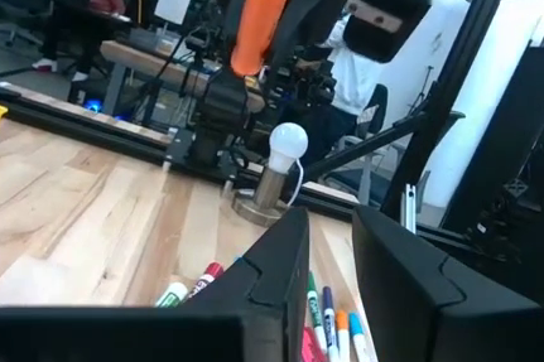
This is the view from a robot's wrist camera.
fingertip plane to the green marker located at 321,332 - 22 cm.
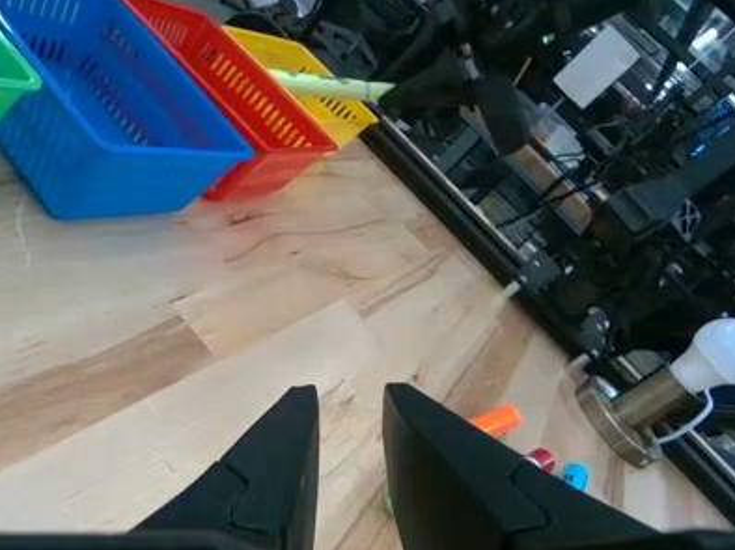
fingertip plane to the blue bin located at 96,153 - 16 cm.
